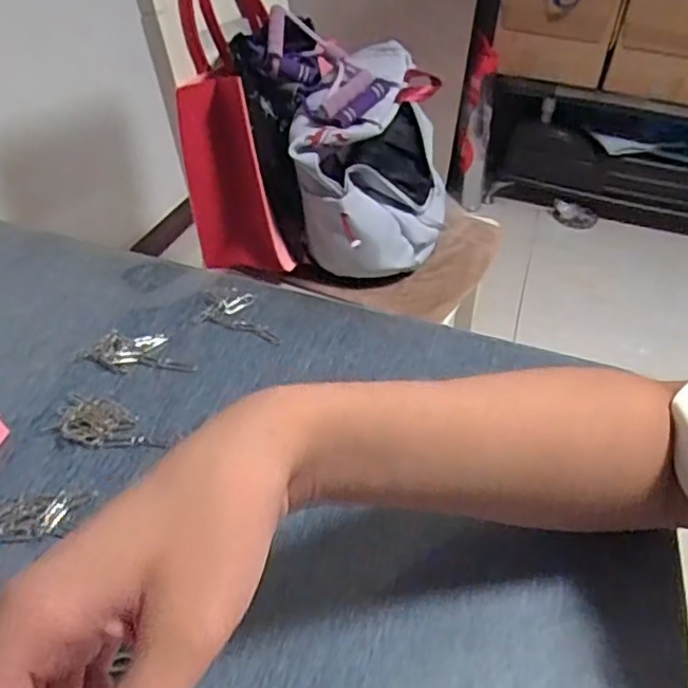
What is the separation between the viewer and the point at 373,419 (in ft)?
0.885

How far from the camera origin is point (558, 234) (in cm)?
246.9

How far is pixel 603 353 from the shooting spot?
8.605 ft

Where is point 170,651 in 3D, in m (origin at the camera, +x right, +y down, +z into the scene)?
(-0.052, 0.092, 0.203)

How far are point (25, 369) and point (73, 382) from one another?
42 mm

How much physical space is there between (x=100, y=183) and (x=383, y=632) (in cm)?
166.9

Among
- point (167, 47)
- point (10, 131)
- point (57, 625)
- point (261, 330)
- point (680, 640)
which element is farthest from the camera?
point (10, 131)

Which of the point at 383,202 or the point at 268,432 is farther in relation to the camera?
the point at 383,202

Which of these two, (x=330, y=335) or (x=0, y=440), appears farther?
(x=330, y=335)

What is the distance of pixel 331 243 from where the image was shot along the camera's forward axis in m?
1.110

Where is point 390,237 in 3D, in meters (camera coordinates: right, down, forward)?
(0.077, -0.176, 1.110)

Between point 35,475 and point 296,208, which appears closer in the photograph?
point 35,475

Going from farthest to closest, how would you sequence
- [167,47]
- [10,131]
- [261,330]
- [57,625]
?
[10,131] > [167,47] > [261,330] > [57,625]

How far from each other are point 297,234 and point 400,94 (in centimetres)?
27.7

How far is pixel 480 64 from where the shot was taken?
2.237 m

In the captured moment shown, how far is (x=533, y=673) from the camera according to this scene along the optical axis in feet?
1.099

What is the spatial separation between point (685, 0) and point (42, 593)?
253.4cm

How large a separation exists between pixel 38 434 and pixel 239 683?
0.214 m

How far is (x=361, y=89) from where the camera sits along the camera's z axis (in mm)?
1054

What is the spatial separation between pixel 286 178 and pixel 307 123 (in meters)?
0.098

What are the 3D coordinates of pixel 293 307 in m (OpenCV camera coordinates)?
(-0.042, -0.031, 0.562)

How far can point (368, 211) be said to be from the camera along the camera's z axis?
3.557ft

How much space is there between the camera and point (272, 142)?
3.532 feet
